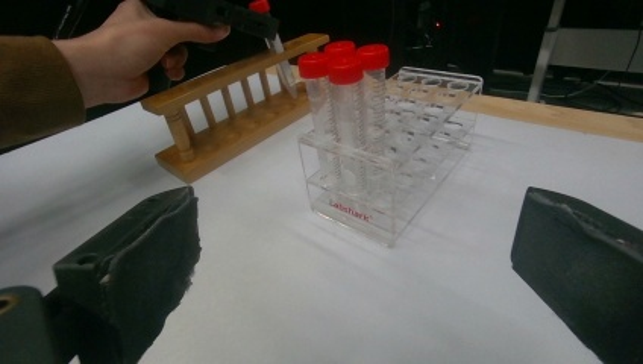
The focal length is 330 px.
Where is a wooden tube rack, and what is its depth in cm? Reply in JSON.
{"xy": [202, 149], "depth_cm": 36.3}
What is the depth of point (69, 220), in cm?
31.5
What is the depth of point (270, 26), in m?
0.359
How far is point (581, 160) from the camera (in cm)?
29.3
